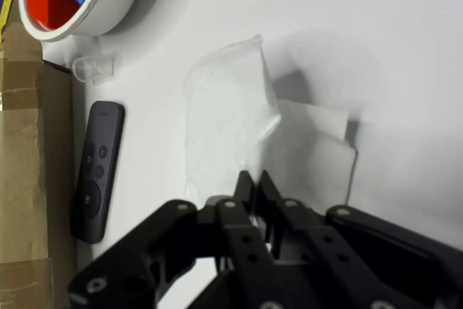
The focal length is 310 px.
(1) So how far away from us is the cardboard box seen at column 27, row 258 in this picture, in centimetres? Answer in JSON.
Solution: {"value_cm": 27.2}
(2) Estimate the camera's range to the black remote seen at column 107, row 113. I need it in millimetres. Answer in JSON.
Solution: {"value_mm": 305}
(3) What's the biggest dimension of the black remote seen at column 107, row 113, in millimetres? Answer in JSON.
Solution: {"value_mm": 139}
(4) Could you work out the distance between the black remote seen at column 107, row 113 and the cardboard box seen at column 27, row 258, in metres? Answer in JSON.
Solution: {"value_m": 0.147}
